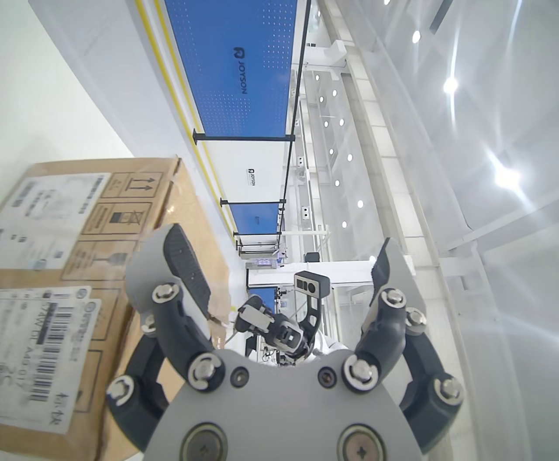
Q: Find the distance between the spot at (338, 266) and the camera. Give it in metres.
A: 7.137 metres
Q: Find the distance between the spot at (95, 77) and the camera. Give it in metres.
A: 0.928 metres
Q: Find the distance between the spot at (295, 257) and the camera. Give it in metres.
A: 8.542 metres
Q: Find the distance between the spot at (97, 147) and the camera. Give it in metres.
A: 0.296 metres
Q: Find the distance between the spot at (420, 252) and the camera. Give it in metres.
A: 6.888 metres
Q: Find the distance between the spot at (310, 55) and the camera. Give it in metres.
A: 8.200 metres
